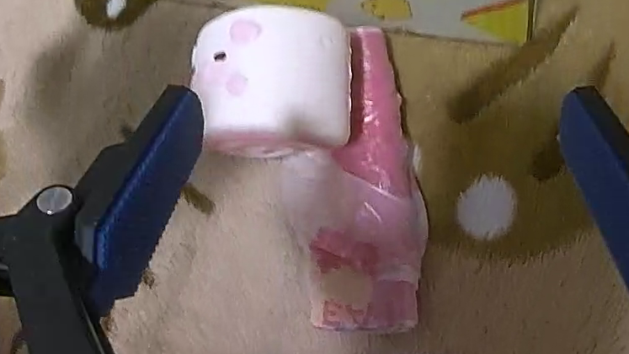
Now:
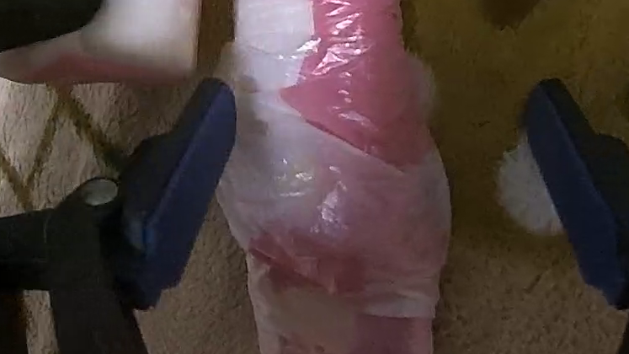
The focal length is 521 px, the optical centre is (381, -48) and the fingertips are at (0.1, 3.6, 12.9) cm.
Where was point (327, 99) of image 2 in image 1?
[358, 159]
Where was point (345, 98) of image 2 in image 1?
[369, 158]
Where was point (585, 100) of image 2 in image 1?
[508, 166]
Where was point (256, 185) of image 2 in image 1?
[313, 206]
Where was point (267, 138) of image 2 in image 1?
[321, 179]
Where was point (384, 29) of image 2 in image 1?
[391, 122]
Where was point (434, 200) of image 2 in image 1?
[419, 218]
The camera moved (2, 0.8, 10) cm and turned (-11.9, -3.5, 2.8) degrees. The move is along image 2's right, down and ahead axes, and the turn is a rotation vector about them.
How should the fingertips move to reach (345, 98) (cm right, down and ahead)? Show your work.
Match in image 1: (369, 158)
Lens distortion: small
Without the rotation = (369, 158) rotated by (11.9, 3.5, -2.8) degrees = (408, 41)
Disparity in x = 408 − 345 = 63 px
Pixels from centre = 408 − 381 = 27 px
Depth = (focal length × move right − pixels from centre × move ahead) ÷ disparity = (521 × 2 − 27 × 10) ÷ 63 = (1042 − 270) ÷ 63 = 772 ÷ 63 = 12.3 cm
Right of the camera = (x − centre x) × depth ÷ focal length = (345 − 381) × 12.3 ÷ 521 = -0.8 cm
Down from the camera = (y − centre y) × depth ÷ focal length = (98 − (-48)) × 12.3 ÷ 521 = 3.4 cm
From the fingertips = (right, down, depth) − fingertips = (-0.8, 3.4, 12.3) − (0.1, 3.6, 12.9) = (-0.9, -0.2, -0.6) cm
Between the fingers? yes
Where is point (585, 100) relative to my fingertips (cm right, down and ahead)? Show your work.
Match in image 1: (508, 166)
Lens distortion: too large to triangulate
Depth ≈ 11.9 cm
Right of the camera ≈ 5.1 cm
Down from the camera ≈ 3.7 cm
From the fingertips = (right, down, depth) − fingertips = (5.1, 3.7, 11.9) − (0.1, 3.6, 12.9) = (5.0, 0.1, -1.0) cm
Between the fingers? maybe
